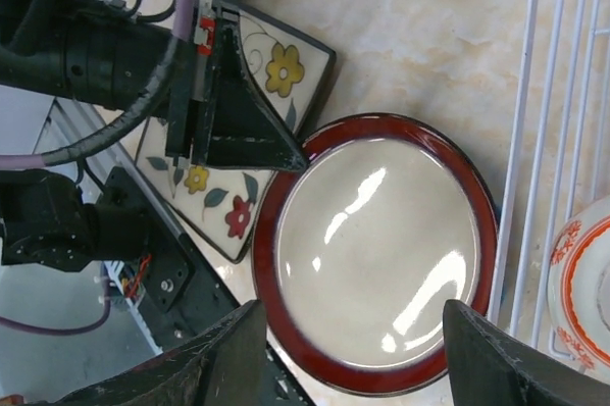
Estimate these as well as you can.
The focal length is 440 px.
Question: How far laterally do the gripper fingers have to travel to be aligned with the red-rimmed plate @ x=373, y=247? Reply in plain English.
Answer: To line the gripper up with the red-rimmed plate, it needs to move 0.010 m to the right.

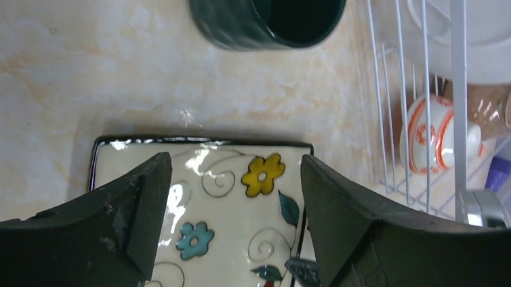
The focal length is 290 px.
Question: How far laterally do the gripper fingers have to travel to be aligned with the teal mug? Reply in plain English.
Answer: To line the gripper up with the teal mug, it needs to move 0.030 m to the right.

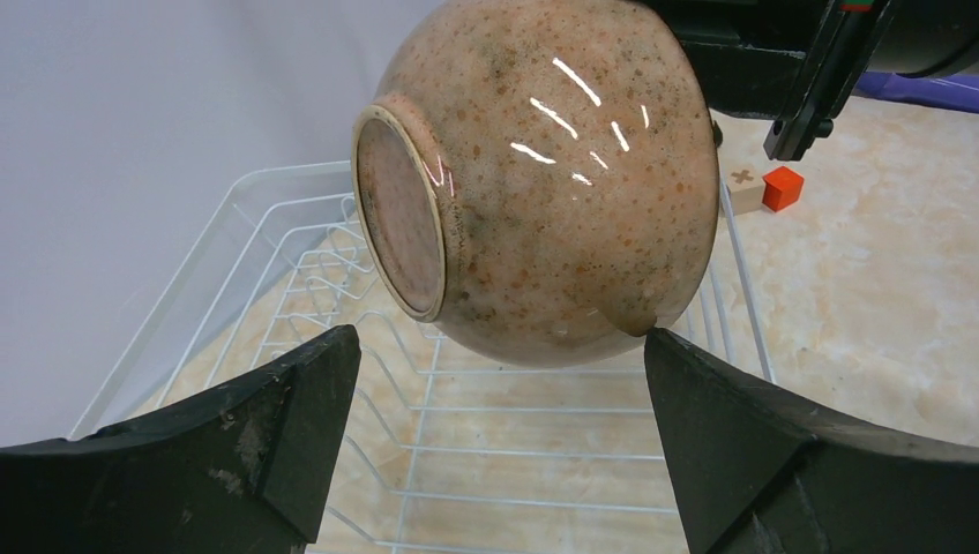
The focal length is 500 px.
Question: How far laterally do the gripper fingers have to travel to be aligned with the rack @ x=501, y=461? Reply in plain English.
Answer: To line the gripper up with the rack, it needs to move 0.003 m to the right.

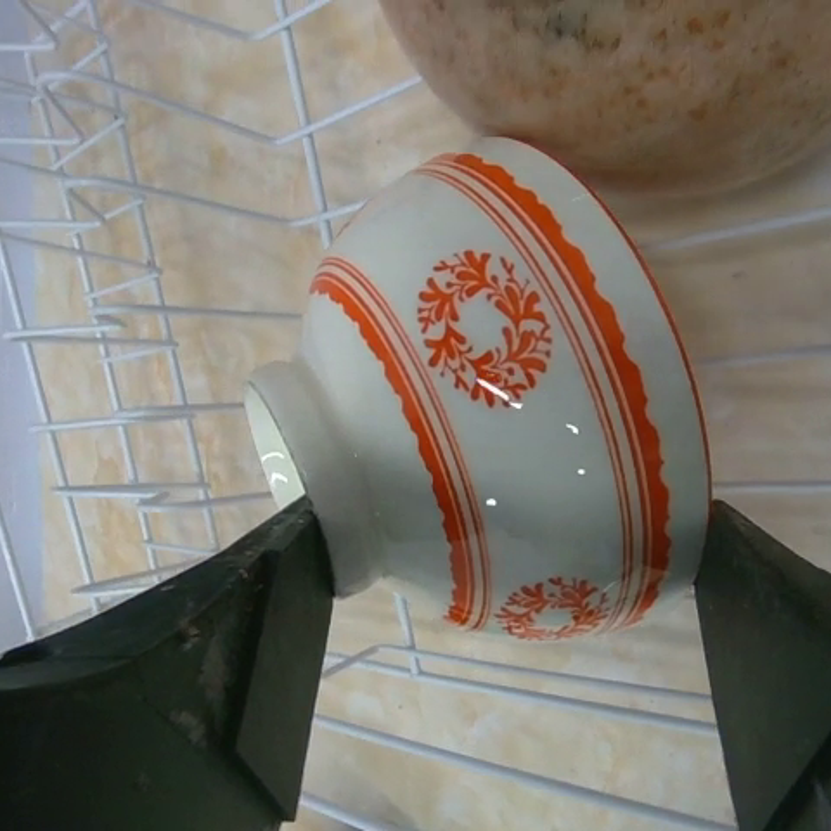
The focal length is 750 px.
Question: How far laterally do the gripper fingers have to travel to be aligned with the brown bowl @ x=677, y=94? Reply in plain English.
Answer: To line the gripper up with the brown bowl, it needs to move 0.027 m to the right.

